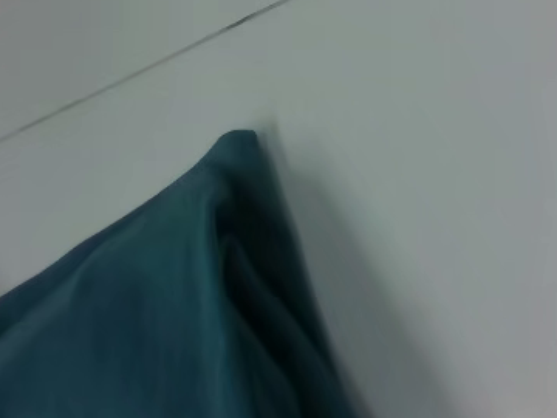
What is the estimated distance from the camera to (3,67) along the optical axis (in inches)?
19.74

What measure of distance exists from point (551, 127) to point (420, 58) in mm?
59

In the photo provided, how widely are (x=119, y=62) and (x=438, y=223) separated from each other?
19.5cm

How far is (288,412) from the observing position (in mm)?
293

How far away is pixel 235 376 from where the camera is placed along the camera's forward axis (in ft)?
0.951

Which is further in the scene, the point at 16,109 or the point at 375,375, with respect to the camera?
the point at 16,109

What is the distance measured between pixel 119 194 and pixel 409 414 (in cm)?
17.3

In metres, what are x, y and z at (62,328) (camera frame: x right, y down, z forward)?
(-0.076, 0.042, 0.330)

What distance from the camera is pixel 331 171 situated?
34.8 cm

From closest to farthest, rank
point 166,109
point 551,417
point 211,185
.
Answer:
point 551,417, point 211,185, point 166,109

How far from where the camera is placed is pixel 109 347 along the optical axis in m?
0.317

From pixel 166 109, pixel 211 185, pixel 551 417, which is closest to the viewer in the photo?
pixel 551 417

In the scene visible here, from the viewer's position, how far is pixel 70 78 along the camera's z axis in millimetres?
462

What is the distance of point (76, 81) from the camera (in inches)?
18.03

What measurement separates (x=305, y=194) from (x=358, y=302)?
49mm

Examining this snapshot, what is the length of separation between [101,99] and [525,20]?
0.684ft

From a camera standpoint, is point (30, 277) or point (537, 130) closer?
point (537, 130)

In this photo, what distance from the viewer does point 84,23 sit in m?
0.469

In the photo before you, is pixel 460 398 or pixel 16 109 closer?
pixel 460 398

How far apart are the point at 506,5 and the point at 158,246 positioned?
14.6 centimetres

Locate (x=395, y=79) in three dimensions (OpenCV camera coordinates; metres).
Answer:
(0.043, -0.047, 0.343)

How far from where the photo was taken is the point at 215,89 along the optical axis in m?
0.397

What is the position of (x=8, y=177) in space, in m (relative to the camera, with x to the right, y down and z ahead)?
(-0.136, -0.016, 0.468)
